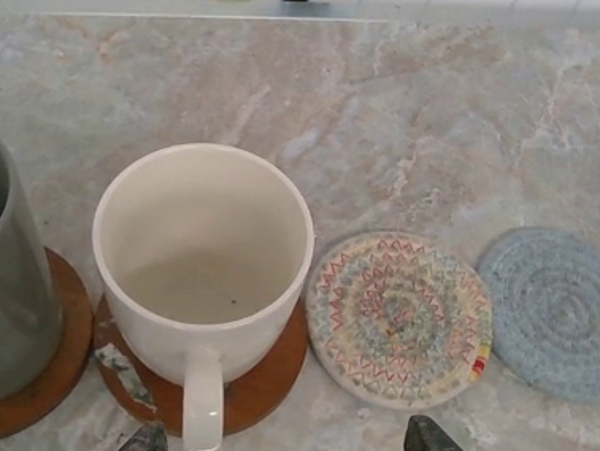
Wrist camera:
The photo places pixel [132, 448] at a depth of 8.1 centimetres.
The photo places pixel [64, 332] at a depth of 30.6 centimetres.
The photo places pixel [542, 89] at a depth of 47.5 centimetres.
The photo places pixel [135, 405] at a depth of 29.2 centimetres.
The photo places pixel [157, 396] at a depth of 29.6 centimetres.
